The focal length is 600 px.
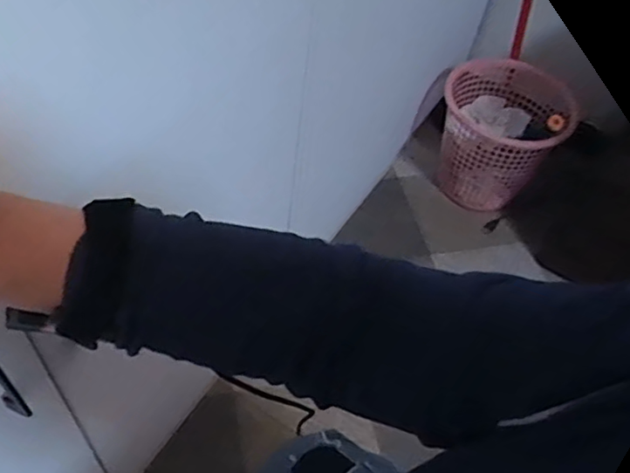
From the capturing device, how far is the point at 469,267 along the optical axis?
114.0 centimetres

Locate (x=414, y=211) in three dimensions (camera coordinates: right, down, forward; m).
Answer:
(0.203, -0.051, 1.235)

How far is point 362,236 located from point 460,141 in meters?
0.262

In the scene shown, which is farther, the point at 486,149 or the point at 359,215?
the point at 359,215

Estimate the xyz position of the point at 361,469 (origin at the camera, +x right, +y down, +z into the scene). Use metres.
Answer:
(0.048, 0.241, 0.624)

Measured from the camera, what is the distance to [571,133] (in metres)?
1.002

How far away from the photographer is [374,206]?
124.6cm

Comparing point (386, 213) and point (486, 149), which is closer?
point (486, 149)

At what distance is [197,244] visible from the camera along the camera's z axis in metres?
0.360

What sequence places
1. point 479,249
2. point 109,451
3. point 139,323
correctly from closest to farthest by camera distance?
1. point 139,323
2. point 109,451
3. point 479,249

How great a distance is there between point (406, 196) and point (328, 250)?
0.892m

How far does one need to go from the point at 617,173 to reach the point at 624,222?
0.354 ft

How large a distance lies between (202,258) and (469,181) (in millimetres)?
852

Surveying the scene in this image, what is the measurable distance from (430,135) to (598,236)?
38.0 centimetres

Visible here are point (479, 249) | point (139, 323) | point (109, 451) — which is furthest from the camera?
point (479, 249)

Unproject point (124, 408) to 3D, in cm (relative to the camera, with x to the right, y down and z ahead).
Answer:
(-23.2, 21.0, 73.3)

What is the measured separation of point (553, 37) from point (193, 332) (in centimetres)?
90.1

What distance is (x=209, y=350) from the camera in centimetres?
35.8

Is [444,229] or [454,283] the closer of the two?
[454,283]

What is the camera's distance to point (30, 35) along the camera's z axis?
0.943 metres

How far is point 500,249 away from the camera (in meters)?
1.129

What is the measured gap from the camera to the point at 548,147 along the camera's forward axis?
38.78 inches

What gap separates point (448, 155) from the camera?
110.6cm
